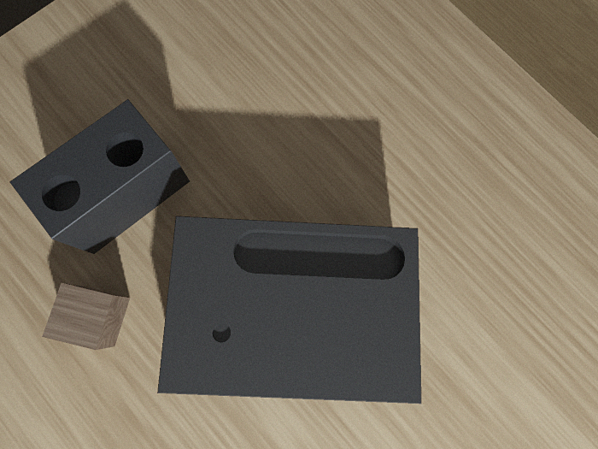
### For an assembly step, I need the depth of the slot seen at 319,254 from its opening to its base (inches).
0.3 inches

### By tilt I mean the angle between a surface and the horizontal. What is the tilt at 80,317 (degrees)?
0 degrees

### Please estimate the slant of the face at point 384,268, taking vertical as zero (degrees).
90 degrees

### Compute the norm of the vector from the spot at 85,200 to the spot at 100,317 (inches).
2.6 inches

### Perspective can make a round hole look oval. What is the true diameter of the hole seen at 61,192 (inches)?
0.8 inches

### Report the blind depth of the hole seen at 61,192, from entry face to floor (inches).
0.5 inches

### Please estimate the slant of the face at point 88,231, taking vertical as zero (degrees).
0 degrees

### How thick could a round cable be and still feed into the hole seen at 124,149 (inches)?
0.8 inches

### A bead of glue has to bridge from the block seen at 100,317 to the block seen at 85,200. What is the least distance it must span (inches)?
0.8 inches

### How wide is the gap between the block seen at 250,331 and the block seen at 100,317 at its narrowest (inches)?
1.4 inches

